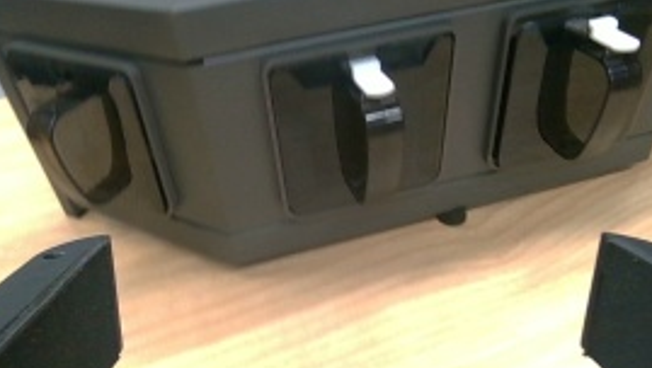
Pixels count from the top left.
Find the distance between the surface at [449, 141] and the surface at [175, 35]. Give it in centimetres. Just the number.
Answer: 13.9
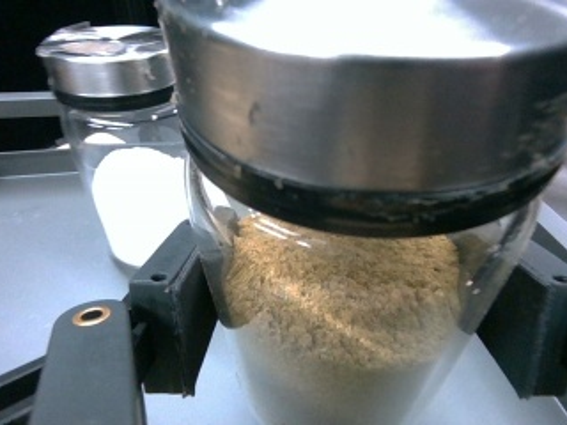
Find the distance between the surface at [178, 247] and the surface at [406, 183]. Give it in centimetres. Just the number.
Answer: 5.6
